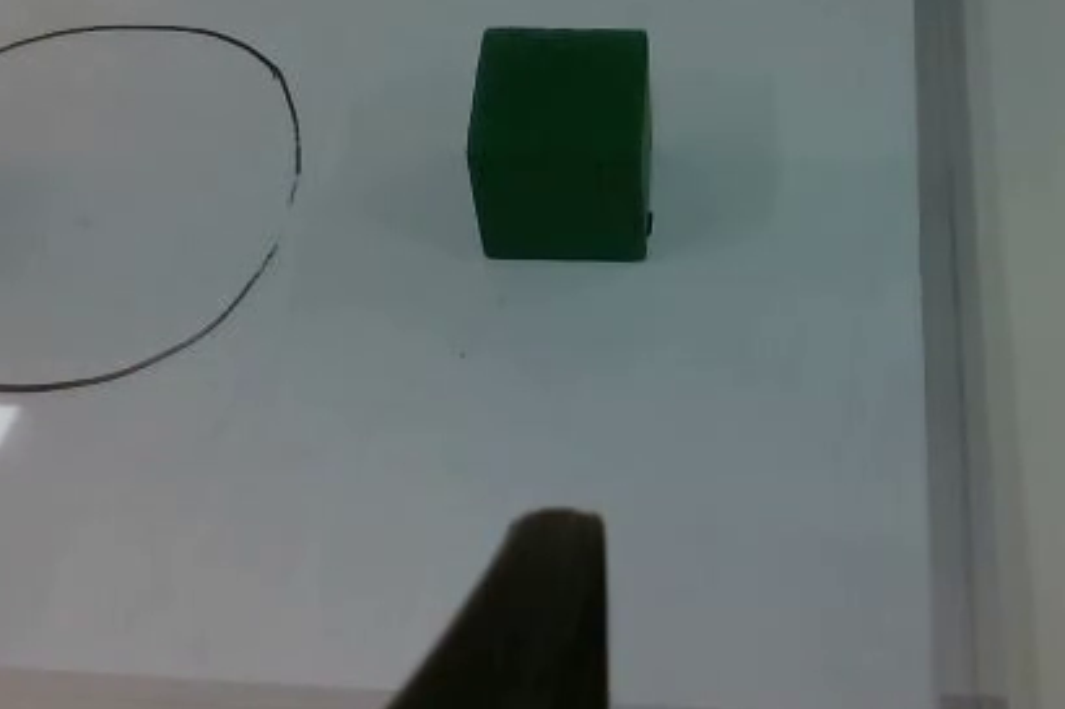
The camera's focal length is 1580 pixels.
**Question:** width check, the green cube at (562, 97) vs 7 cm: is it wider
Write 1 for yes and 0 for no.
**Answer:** 0

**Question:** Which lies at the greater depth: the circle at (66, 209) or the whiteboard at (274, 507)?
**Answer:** the circle

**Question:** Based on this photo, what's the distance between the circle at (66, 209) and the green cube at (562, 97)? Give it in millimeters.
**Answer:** roughly 167 mm

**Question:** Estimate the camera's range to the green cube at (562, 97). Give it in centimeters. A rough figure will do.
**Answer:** roughly 44 cm

